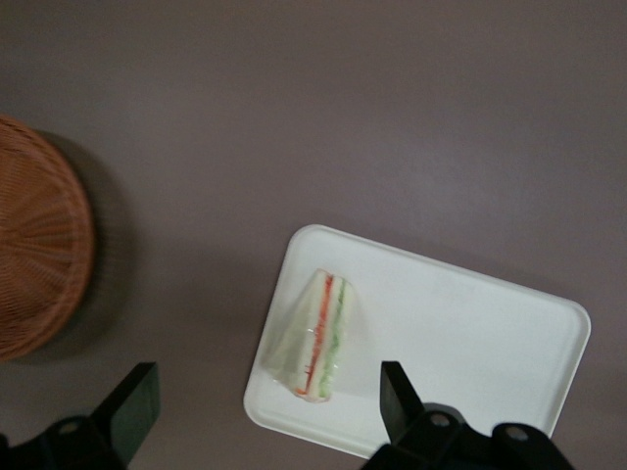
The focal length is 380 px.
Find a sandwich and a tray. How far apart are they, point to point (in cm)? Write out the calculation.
Sandwich: at (318, 337), depth ≈ 45.4 cm
Tray: at (470, 333), depth ≈ 46.7 cm
Gap in the image plane ≈ 18.7 cm
Depth gap = 46.7 - 45.4 = 1.3 cm
Straight-line distance = √(gap in the image plane² + depth gap²) = √(18.7² + 1.3²) = 18.7 cm
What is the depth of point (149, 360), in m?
0.486
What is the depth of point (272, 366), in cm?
47.9
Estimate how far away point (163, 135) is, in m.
0.464
